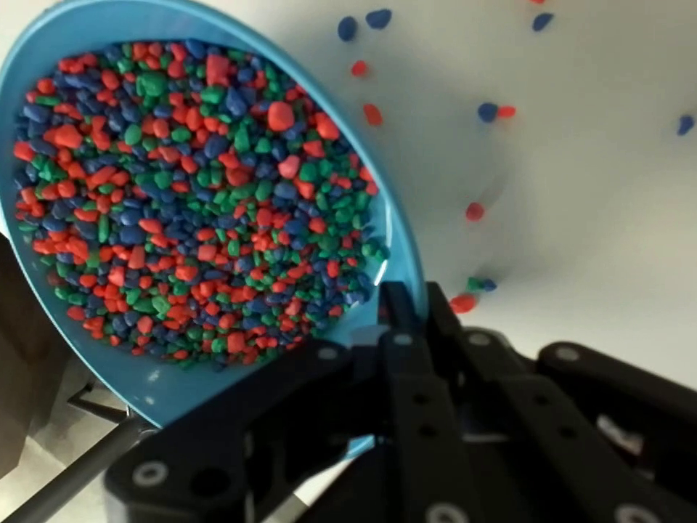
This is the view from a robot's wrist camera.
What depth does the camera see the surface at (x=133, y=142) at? 7.3 inches
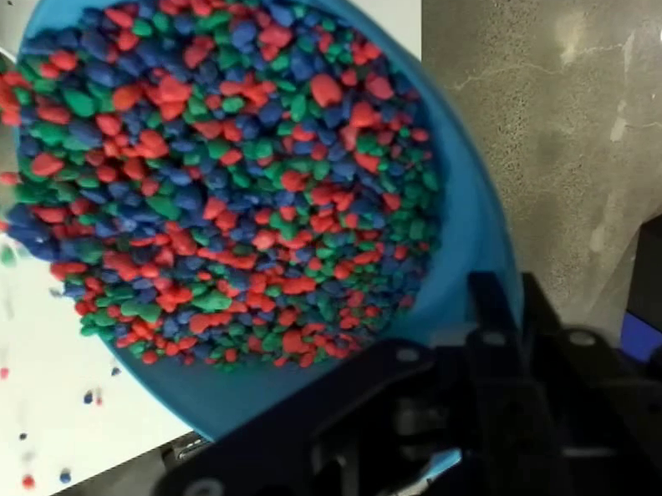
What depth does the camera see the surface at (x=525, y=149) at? 67.0 inches
